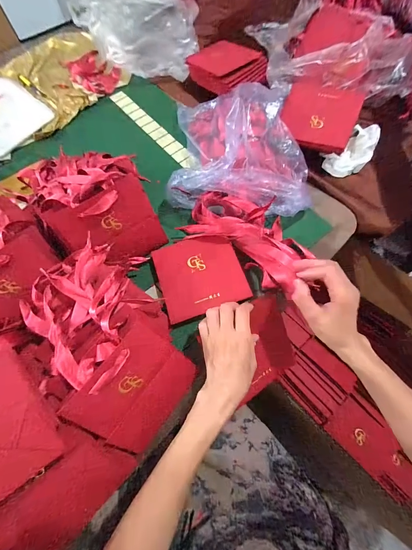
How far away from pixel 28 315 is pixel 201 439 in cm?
28.7

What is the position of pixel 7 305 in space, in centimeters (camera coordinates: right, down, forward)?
(-30.1, 4.7, 39.5)

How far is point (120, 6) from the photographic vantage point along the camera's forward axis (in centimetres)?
59.8

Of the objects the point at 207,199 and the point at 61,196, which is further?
the point at 207,199

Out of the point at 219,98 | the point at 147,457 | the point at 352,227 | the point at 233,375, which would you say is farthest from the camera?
the point at 219,98

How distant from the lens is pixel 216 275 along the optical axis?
0.44 meters

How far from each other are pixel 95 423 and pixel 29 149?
60.7cm

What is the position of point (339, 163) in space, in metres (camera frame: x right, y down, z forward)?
(0.277, -0.231, 0.539)

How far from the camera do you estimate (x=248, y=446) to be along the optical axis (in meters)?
0.46

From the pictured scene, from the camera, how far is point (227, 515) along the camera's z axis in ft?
1.37

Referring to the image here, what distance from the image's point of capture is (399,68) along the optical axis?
1.762 feet

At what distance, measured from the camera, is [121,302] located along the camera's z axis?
36.7 cm

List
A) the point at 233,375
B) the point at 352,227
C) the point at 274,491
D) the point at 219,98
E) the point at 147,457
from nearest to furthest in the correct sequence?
the point at 233,375, the point at 147,457, the point at 274,491, the point at 352,227, the point at 219,98

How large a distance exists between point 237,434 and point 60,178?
1.757 feet

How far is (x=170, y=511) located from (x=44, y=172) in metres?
0.56

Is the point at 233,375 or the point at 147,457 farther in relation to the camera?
the point at 147,457

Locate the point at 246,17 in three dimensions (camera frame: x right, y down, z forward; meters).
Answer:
(0.113, -0.717, 0.723)

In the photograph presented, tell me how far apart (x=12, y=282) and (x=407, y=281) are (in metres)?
0.75

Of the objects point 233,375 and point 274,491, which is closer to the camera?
point 233,375

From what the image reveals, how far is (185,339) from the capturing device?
0.42 meters

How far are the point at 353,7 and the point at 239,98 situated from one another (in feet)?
1.92

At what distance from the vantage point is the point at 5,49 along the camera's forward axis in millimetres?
1545

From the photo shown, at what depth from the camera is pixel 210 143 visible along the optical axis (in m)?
0.55
